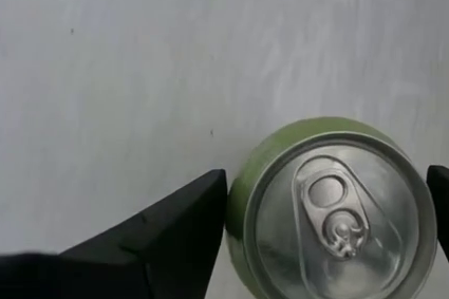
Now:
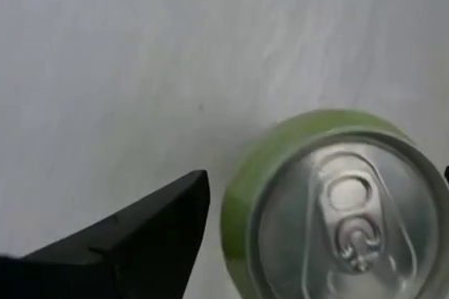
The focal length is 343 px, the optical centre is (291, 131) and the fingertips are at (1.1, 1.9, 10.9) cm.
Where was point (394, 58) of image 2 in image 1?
[390, 59]
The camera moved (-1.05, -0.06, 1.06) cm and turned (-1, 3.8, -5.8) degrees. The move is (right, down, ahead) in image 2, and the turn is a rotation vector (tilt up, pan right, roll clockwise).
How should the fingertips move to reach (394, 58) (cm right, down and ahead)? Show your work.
Same point in image 1: (390, 59)
Lens distortion: small
With the camera's turn undone = (390, 59) rotated by (1, -3.8, 5.8) degrees = (373, 63)
Disparity in x = 373 - 394 = -21 px
Pixels from centre = 373 - 291 = 82 px
Depth = (focal length * move right - pixels from centre * move ahead) / disparity = (343 * (-1.05) - 82 * 1.06) / (-21) = (-360.15 - 86.92) / (-21) = -447.07 / (-21) = 21.3 cm
Right of the camera = (x - centre x) * depth / focal length = (394 - 291) * 21.3 / 343 = 6.4 cm
Down from the camera = (y - centre y) * depth / focal length = (58 - 131) * 21.3 / 343 = -4.5 cm
Offset = (right, down, depth) - fingertips = (6.4, -4.5, 21.3) - (1.1, 1.9, 10.9) = (5.3, -6.4, 10.4) cm
Would the fingertips close on that exact spot? no
